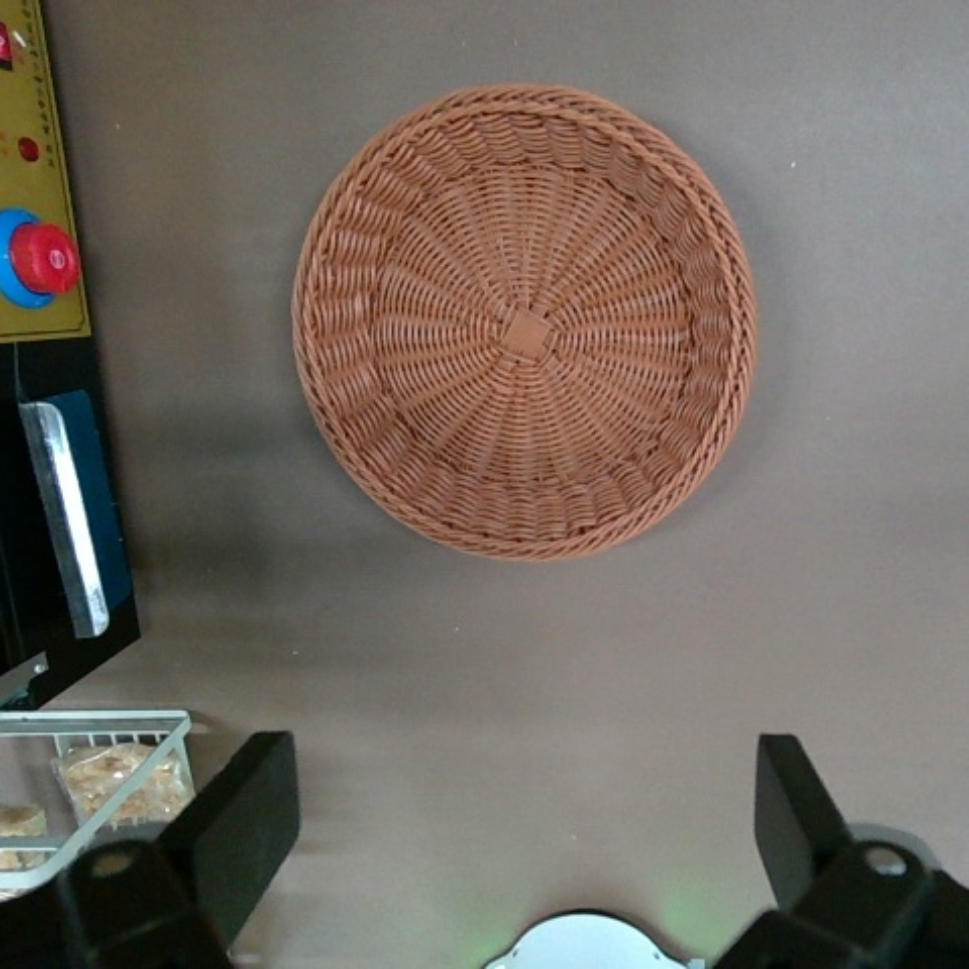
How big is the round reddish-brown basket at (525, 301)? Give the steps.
Physical size ≈ 28.9 cm
Opposite edges: (523, 87), (523, 558)
Size in pixels = 558 − 87 = 471 px
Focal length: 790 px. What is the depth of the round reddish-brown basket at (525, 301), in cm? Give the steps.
Depth = focal length × physical size / size in pixels = 790 × 28.9 / 471 = 48.5 cm
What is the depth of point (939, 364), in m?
0.533
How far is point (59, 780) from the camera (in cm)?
63.9
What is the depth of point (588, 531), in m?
0.528
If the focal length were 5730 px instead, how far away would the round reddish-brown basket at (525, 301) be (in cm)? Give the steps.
Depth = focal length × physical size / size in pixels = 5730 × 28.9 / 471 = 351.6 cm
